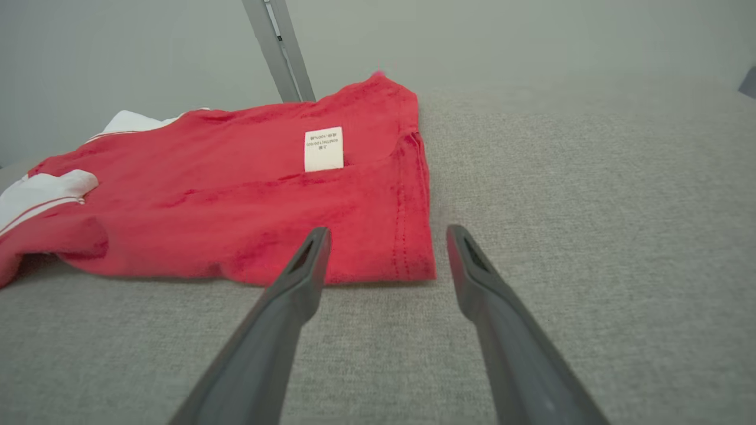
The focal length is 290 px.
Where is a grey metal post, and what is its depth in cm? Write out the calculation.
Location: (274, 49)
Endpoints: (263, 54), (298, 44)
Size in pixels = √((298 − 263)² + (54 − 44)²) = 36 px
Actual size ≈ 7.8 cm
Depth = focal length × actual size / size in pixels = 290 × 7.8 / 36 = 62.8 cm
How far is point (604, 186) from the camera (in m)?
0.170
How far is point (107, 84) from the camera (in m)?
0.659
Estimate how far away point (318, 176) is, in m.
0.192
